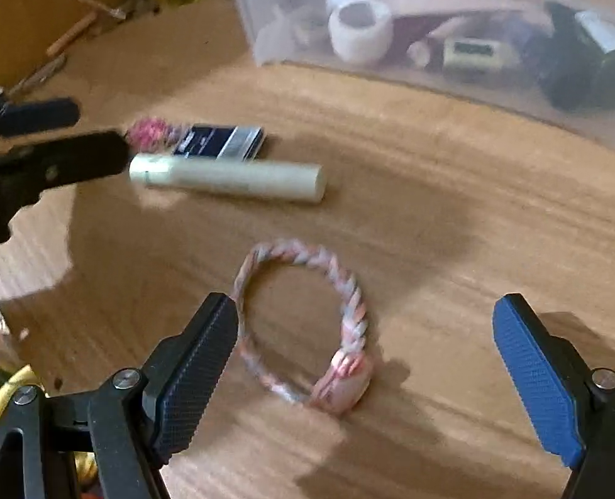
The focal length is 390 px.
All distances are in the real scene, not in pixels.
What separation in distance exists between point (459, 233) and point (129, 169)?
18.5cm

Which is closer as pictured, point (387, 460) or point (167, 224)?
point (387, 460)

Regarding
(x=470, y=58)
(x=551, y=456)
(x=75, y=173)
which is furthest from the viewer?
(x=470, y=58)

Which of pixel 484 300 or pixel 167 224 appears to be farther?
pixel 167 224

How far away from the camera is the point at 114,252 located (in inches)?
7.07

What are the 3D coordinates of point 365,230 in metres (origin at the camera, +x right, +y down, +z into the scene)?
(0.024, -0.008, 0.159)

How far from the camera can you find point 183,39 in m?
0.296

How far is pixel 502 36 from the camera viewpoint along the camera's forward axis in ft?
0.467

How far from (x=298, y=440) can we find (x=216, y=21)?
1.108 ft

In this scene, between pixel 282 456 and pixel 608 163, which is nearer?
pixel 282 456

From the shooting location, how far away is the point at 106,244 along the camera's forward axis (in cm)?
18.4

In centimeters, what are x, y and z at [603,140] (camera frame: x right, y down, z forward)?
(15.5, -5.4, 15.5)

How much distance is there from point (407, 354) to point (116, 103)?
10.59 inches

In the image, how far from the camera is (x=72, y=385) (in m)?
0.145

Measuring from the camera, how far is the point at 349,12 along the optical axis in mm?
176

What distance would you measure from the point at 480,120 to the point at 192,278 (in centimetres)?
16.1

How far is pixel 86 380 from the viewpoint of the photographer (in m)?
0.145

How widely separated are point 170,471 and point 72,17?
1.689 feet

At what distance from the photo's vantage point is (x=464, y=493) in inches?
3.89

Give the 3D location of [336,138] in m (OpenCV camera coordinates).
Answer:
(0.014, -0.056, 0.191)

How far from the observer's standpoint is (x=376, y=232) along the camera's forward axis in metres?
0.157

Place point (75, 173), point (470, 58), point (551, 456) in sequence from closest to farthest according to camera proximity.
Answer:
point (551, 456) < point (75, 173) < point (470, 58)

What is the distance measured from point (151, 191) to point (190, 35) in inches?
7.43
